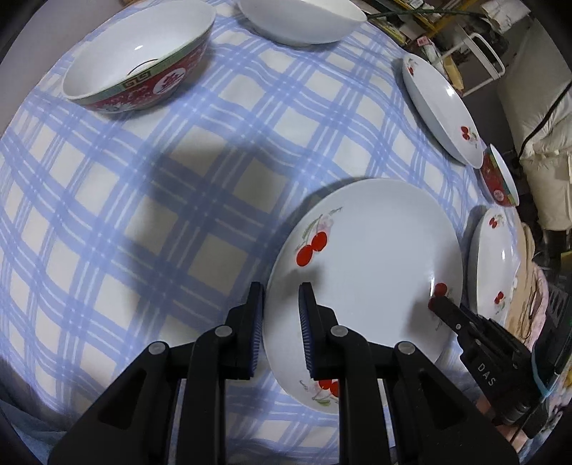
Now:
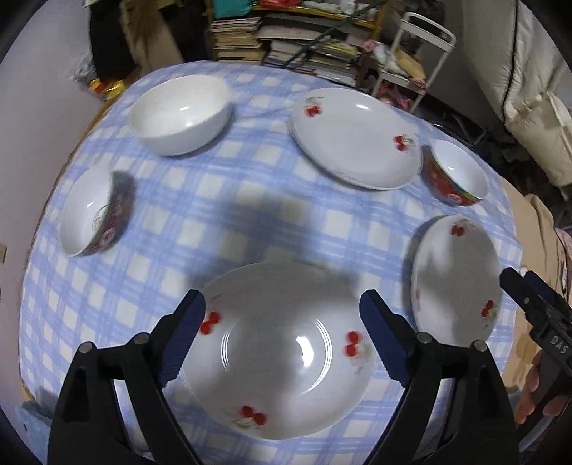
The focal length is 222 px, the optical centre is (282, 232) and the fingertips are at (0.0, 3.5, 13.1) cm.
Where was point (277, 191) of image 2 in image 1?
[393, 123]
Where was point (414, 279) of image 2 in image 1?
[472, 254]
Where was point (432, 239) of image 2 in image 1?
[483, 222]
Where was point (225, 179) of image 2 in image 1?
[342, 85]
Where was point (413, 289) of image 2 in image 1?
[471, 263]
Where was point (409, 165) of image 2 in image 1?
[474, 153]
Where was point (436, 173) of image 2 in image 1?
[491, 169]
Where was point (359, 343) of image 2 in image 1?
[443, 296]
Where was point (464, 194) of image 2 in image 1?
[508, 195]
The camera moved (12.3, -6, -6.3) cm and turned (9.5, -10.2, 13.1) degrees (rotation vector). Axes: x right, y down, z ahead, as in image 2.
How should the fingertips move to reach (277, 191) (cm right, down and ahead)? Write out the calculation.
Match in image 1: (393, 123)
Lens distortion: too large to triangulate
Depth ≈ 24.0 cm
Right of the camera = (x − centre x) × depth ÷ focal length = (277 − 282) × 24.0 ÷ 222 = -0.5 cm
Down from the camera = (y − centre y) × depth ÷ focal length = (191 − 232) × 24.0 ÷ 222 = -4.4 cm
From the fingertips = (right, down, depth) − fingertips = (-0.5, -4.4, 24.0) − (0.0, 3.5, 13.1) = (-0.5, -7.9, 10.9) cm
Would the fingertips close on that exact spot? no
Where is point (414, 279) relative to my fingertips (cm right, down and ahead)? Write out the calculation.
Match in image 1: (472, 254)
Lens distortion: too large to triangulate
Depth ≈ 20.8 cm
Right of the camera ≈ 14.4 cm
Down from the camera ≈ 5.1 cm
From the fingertips = (right, down, depth) − fingertips = (14.4, 5.1, 20.8) − (0.0, 3.5, 13.1) = (14.4, 1.6, 7.7) cm
Would the fingertips close on that exact spot? no
